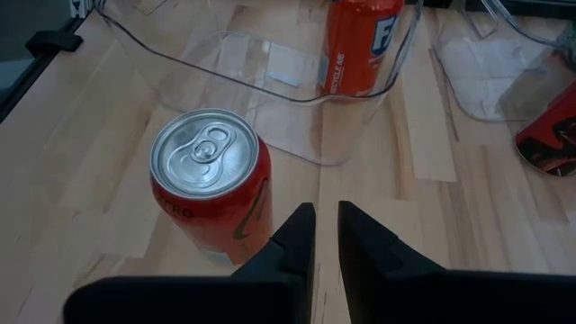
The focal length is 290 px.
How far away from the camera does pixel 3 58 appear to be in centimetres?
35.7

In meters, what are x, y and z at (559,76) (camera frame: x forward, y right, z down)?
(0.373, 0.344, -0.114)

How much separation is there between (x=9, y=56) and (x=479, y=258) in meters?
0.562

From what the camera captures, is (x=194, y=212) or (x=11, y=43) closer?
(x=194, y=212)

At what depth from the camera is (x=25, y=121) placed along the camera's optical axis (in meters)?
0.309

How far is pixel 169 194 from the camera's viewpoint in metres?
0.138

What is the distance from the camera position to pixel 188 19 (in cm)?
41.4

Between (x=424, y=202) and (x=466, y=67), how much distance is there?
0.710ft

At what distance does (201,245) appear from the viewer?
187 mm

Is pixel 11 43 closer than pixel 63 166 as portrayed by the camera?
No

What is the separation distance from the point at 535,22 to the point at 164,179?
0.564 metres

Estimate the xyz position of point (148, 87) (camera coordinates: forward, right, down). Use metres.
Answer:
(0.340, -0.166, -0.090)

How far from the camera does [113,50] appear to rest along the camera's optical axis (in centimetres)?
37.3

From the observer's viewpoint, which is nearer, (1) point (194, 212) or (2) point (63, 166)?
(1) point (194, 212)

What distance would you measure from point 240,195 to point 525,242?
10.31 inches

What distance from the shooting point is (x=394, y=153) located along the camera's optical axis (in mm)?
302

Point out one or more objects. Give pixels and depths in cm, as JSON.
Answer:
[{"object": "red can", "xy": [211, 184], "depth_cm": 13.9}]

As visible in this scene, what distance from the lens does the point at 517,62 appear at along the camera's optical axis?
1.265ft
